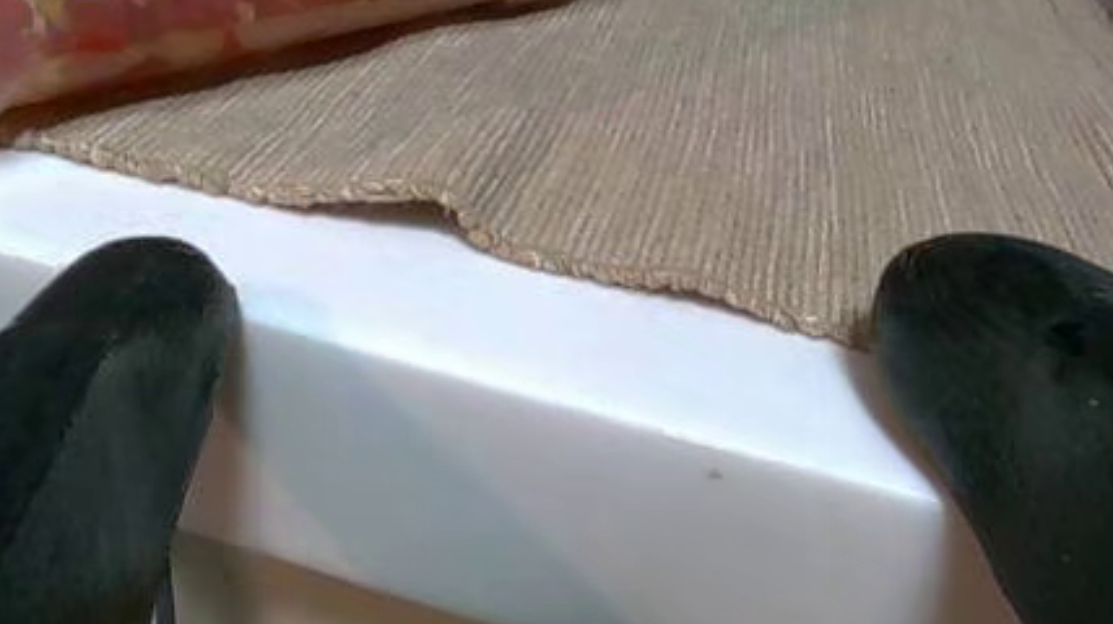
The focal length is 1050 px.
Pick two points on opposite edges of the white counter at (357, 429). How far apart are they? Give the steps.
True span ≈ 4.0 cm
Edge pixels: (315, 566), (420, 228)
Span in pixels = √((420 − 315)² + (566 − 228)²) = 354 px
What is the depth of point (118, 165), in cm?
12.9
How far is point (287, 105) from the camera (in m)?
0.15
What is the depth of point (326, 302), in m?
0.11
